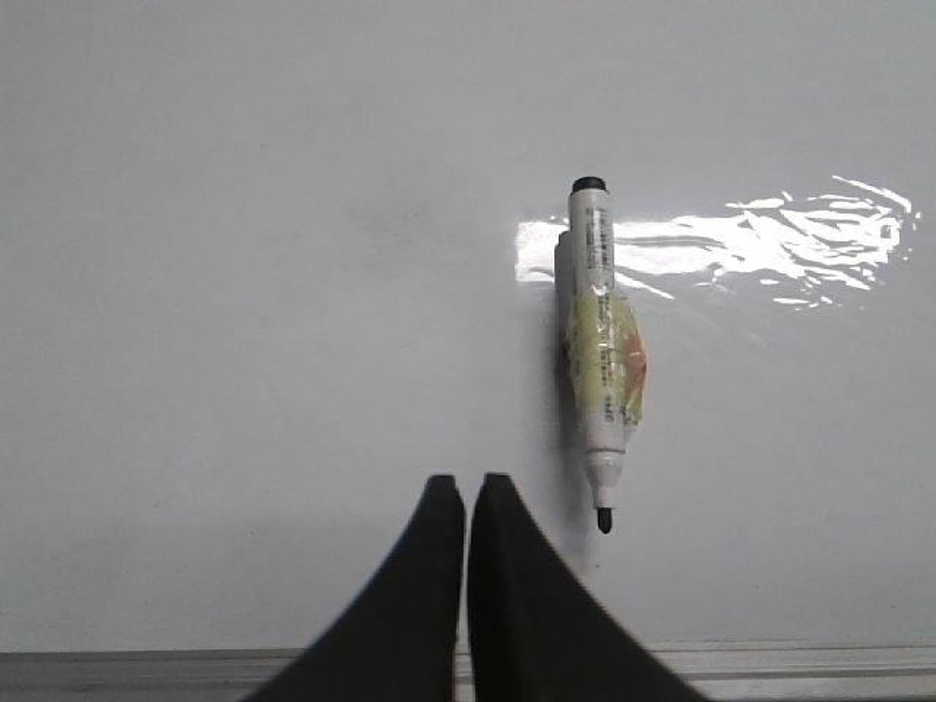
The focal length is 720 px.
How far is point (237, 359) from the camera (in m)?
0.274
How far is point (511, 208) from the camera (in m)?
0.300
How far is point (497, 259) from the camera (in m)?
0.291
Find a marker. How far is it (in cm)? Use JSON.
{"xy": [606, 357], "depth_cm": 25.1}
